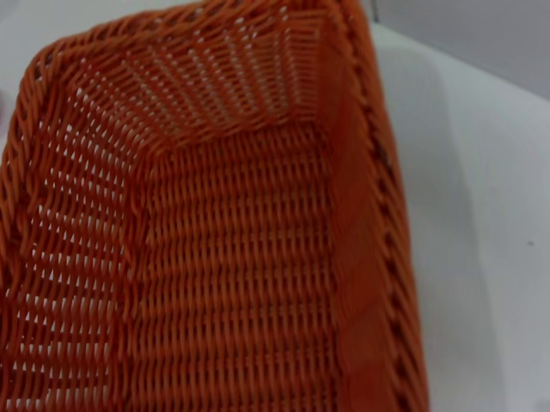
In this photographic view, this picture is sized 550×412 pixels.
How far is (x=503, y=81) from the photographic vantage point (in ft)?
1.031

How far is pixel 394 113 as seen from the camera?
32.9 centimetres

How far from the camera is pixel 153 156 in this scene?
1.229ft
